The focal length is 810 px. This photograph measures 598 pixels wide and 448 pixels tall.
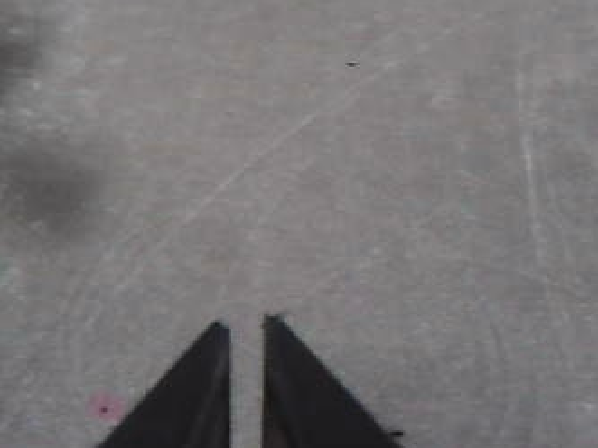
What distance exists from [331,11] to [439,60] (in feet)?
0.27

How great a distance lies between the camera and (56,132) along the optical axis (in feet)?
1.20

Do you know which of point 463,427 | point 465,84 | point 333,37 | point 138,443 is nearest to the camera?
point 138,443

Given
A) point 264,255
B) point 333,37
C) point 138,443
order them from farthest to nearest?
1. point 333,37
2. point 264,255
3. point 138,443

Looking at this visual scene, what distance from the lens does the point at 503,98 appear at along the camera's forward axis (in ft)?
1.44

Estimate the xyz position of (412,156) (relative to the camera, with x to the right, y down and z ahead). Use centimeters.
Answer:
(5.3, -3.2, 38.4)

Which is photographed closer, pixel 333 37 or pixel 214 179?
pixel 214 179

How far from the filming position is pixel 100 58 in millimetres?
423

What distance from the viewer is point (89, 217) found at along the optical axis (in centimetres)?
32.2

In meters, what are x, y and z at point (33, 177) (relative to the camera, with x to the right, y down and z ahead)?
(-0.112, -0.019, 0.337)

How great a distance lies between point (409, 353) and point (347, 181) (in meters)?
0.10

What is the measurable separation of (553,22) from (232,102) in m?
0.24

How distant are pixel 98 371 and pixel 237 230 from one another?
0.09m

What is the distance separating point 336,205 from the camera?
348 millimetres

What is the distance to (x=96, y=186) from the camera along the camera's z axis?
1.105ft

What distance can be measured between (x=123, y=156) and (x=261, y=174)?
2.43 inches

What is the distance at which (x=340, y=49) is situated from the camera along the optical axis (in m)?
0.46

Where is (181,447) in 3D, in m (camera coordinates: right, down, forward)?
(-0.012, 0.023, 0.087)

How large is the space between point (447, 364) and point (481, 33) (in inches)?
10.91

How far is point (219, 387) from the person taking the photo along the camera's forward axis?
10.3 cm

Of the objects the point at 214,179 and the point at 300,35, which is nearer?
the point at 214,179

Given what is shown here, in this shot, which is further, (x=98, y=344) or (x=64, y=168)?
(x=64, y=168)

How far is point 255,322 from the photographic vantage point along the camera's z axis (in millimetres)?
290
